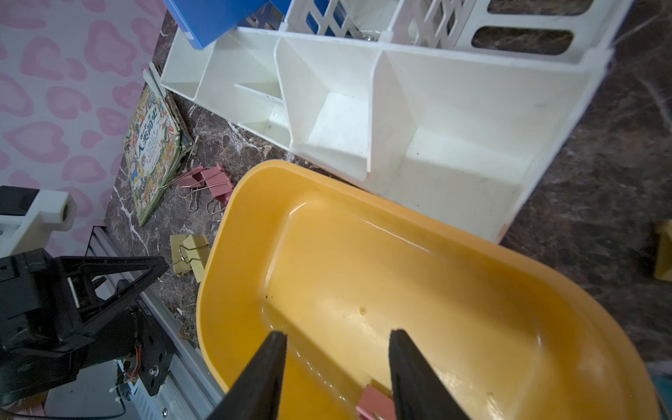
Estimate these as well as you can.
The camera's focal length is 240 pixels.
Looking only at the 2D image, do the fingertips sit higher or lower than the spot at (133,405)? Higher
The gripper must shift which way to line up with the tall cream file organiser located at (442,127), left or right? Right
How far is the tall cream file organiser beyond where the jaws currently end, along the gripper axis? 114 millimetres
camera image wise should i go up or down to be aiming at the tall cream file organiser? Up
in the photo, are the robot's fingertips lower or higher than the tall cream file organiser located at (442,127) Lower
